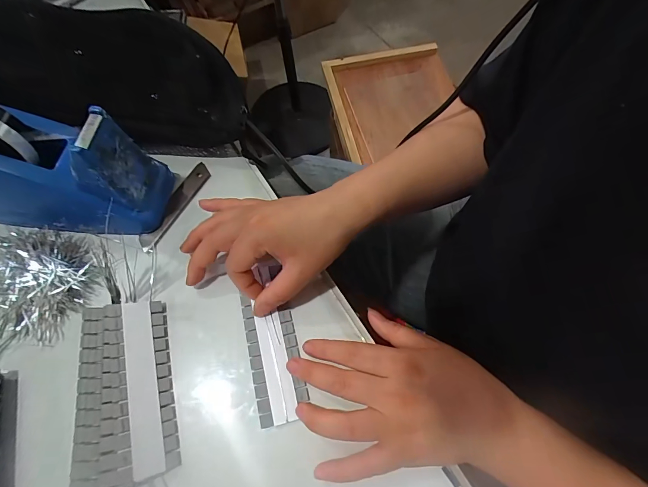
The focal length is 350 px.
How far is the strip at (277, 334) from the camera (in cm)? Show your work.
Opposite edges: (259, 263), (286, 424)
Physical size ~ 13.2 cm
Apparent size = sqrt((286 - 259)**2 + (424 - 263)**2) = 163 px
Distance from the camera = focal length * physical size / apparent size = 350 * 13.2 / 163 = 28.3 cm
